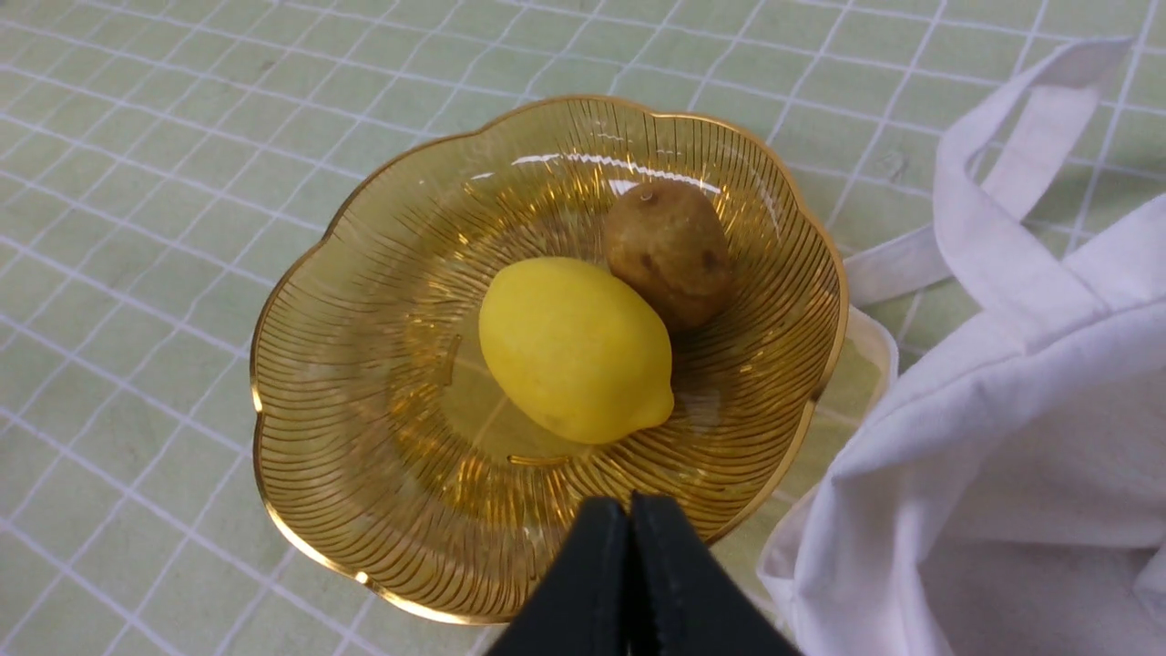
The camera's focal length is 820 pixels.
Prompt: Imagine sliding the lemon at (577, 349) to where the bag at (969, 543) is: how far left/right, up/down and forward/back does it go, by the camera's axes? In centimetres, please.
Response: 13.6 right, 6.7 down, 2.8 back

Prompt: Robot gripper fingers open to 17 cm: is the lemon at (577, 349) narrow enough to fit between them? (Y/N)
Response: Y

